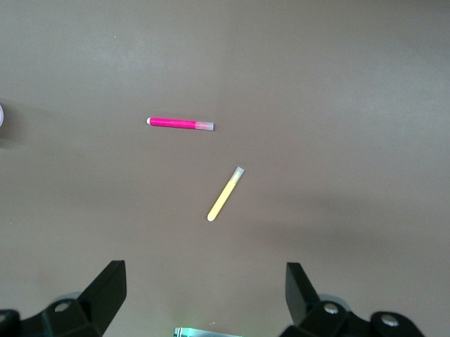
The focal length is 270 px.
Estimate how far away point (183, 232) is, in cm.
59.9
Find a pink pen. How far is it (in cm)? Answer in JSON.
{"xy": [153, 121], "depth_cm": 55.0}
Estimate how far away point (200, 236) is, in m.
0.601
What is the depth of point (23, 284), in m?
0.633
